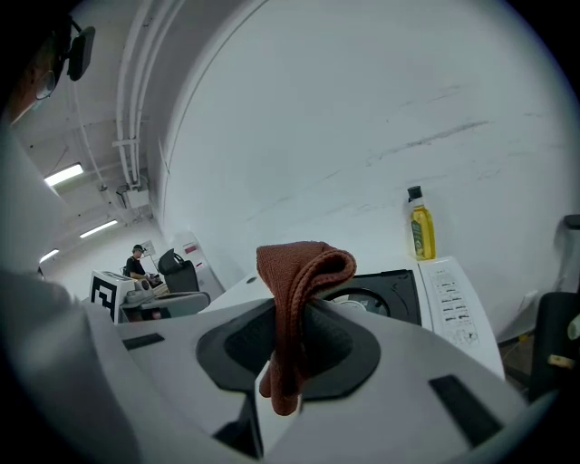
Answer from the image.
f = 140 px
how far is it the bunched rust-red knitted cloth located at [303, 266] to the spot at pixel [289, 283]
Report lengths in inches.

0.6

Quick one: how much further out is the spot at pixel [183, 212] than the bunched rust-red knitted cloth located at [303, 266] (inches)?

51.2

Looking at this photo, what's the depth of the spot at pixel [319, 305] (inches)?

3.2

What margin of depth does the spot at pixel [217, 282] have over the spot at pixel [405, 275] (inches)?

49.8

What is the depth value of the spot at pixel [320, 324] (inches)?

2.8

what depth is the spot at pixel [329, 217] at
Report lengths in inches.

18.4

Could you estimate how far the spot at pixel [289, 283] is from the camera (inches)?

3.6

